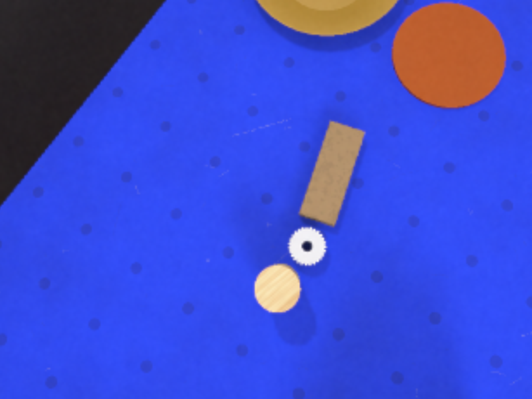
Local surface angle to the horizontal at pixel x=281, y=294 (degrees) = 0
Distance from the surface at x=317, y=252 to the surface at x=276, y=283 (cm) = 5.6
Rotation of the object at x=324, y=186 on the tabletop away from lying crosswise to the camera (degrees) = 71
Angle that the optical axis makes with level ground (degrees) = 82
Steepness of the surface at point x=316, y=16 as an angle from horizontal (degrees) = 28
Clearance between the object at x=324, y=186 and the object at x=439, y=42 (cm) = 5.5
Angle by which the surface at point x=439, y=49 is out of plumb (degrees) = 90
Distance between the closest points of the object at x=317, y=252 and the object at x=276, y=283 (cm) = 0.6
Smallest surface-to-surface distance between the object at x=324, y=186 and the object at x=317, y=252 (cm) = 0.8
